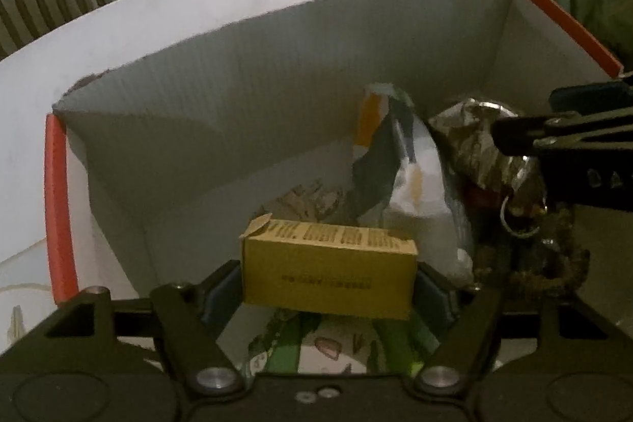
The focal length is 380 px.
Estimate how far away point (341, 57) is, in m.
0.199
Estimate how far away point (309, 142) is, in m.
0.242
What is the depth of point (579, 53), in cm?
17.9
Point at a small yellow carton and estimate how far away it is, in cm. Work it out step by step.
Position in the image: (317, 268)
Edge pixels: (320, 312), (332, 225)
Apparent span = sqrt((332 - 320)^2 + (312 - 225)^2) = 88 px
True span ≈ 3.6 cm
Depth = focal length * true span / apparent span = 380 * 3.6 / 88 = 15.5 cm
